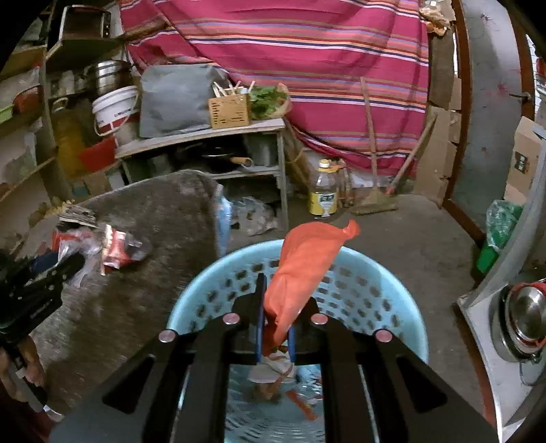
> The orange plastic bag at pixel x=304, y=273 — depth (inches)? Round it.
Roughly 4 in.
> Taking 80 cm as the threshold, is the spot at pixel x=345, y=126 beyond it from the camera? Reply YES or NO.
YES.
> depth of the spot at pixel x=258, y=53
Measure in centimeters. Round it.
Roughly 82 cm.
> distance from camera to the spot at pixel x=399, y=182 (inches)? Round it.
Roughly 50 in.
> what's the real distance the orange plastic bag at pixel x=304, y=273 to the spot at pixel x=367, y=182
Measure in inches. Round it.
Roughly 54 in.
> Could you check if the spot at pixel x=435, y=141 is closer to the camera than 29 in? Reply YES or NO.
NO.
